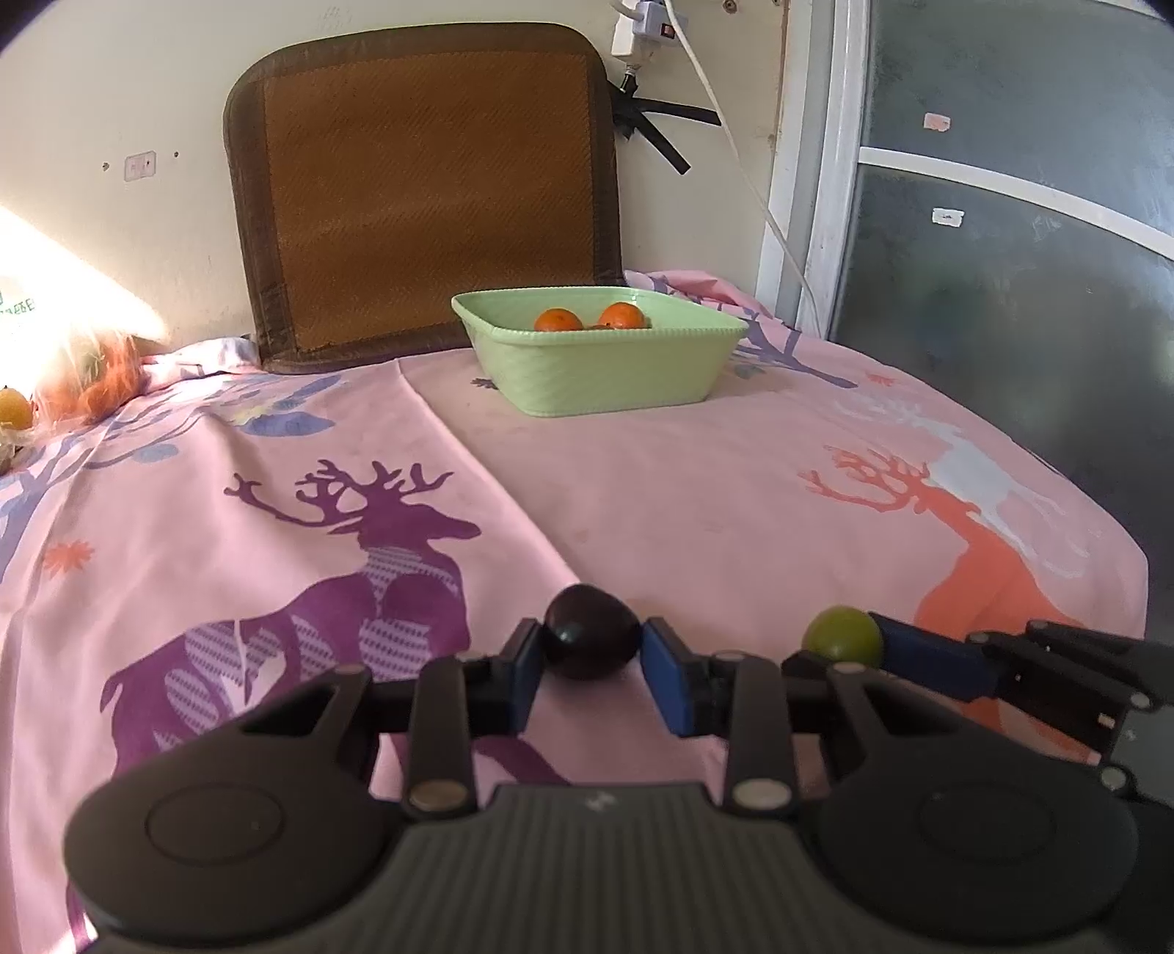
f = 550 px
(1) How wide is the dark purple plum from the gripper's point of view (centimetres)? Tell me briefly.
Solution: In reality, the dark purple plum is 2.7 cm wide.
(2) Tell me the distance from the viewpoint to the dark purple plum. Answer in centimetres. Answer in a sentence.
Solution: Looking through the camera, the dark purple plum is about 14.4 cm away.
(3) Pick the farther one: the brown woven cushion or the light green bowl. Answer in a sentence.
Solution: In terms of distance to the camera, between the brown woven cushion and the light green bowl the larger belongs to the brown woven cushion.
